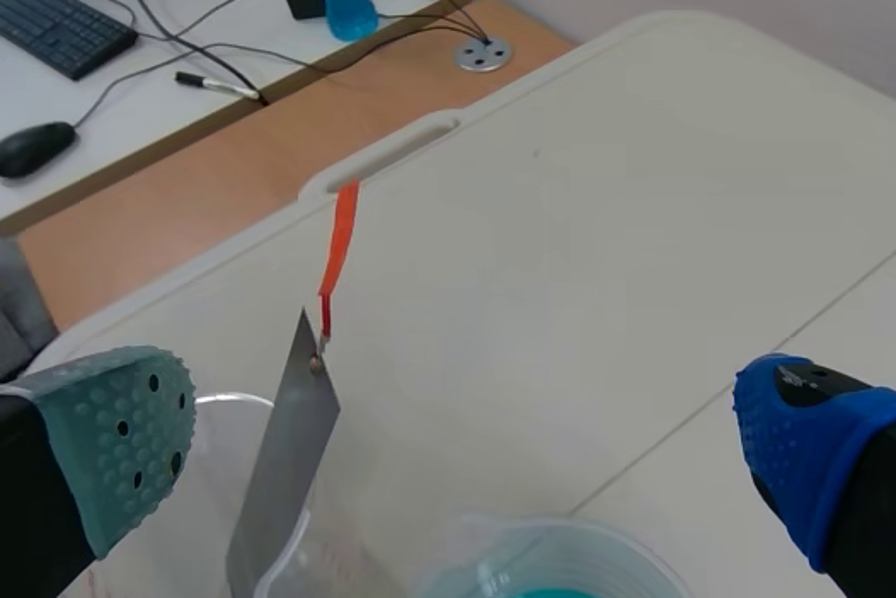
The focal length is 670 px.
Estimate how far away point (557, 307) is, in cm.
36.5
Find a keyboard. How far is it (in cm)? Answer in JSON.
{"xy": [43, 16], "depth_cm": 97.1}
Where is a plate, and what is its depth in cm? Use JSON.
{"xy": [283, 467], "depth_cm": 22.4}
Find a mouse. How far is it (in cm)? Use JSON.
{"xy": [31, 145], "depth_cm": 79.3}
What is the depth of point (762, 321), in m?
0.35
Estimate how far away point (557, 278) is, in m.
0.38
